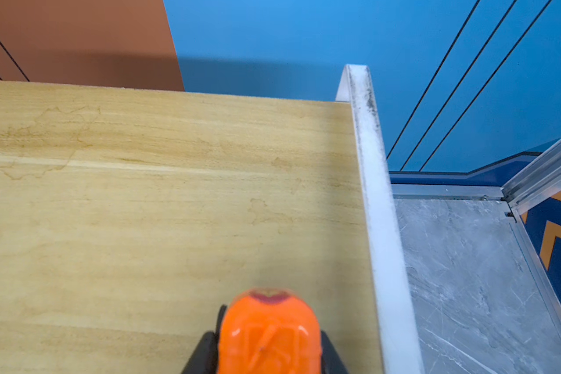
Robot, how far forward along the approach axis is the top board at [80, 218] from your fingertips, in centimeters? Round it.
5 cm.
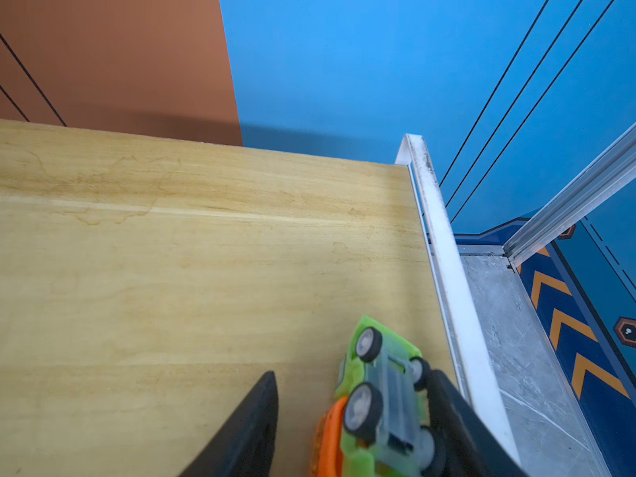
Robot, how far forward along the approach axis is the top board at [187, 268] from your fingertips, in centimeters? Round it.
4 cm.
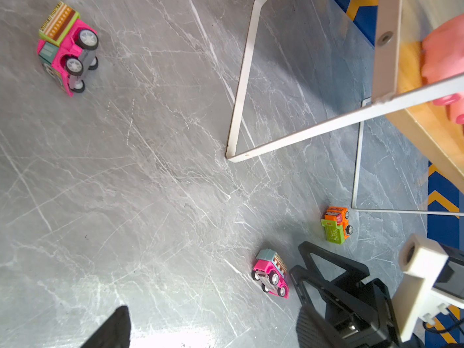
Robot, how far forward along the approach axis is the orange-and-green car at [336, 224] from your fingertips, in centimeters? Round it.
21 cm.
